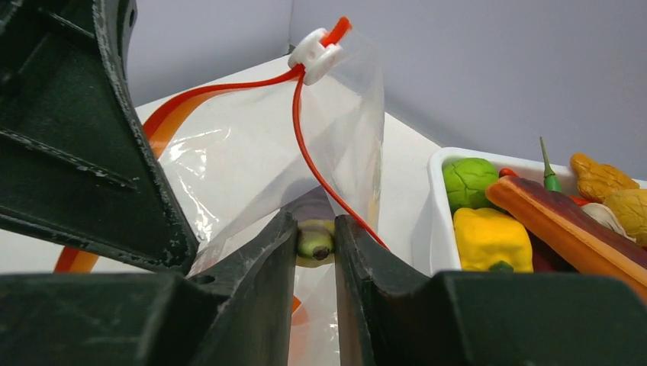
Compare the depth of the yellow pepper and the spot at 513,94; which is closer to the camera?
The yellow pepper.
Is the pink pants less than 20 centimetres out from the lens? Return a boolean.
Pink pants not found.
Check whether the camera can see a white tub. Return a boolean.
True
